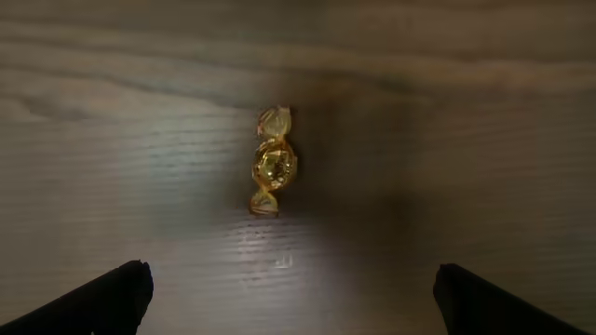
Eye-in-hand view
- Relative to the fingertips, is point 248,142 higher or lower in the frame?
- Higher
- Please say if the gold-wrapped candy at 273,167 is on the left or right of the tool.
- Left
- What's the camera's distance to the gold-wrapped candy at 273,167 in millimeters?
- 156 mm
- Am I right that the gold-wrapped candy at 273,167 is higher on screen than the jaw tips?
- Yes
